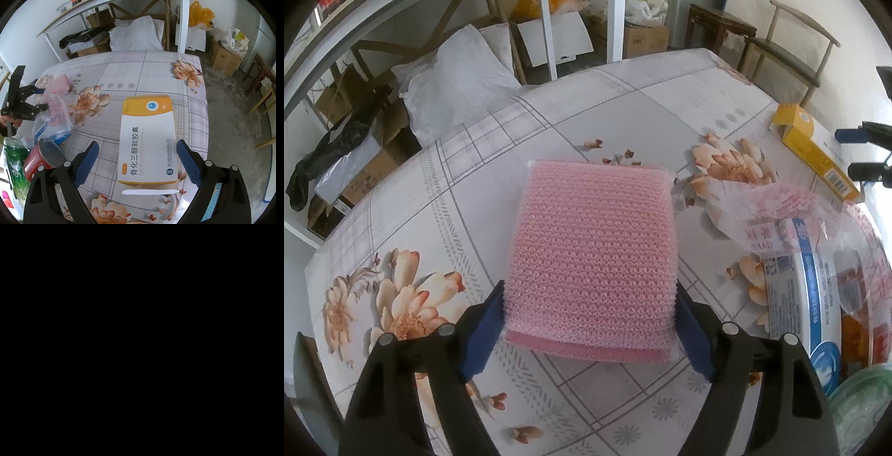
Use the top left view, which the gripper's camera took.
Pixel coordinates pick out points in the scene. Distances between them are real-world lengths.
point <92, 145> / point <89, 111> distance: 118 millimetres.
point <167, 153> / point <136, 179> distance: 46 millimetres.
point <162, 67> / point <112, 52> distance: 180 millimetres.
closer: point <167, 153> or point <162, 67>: Point <167, 153>.
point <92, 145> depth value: 96 millimetres.
